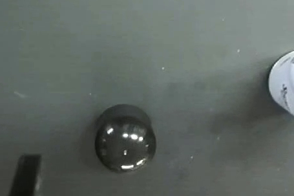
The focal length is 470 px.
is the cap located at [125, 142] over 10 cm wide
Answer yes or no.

No.

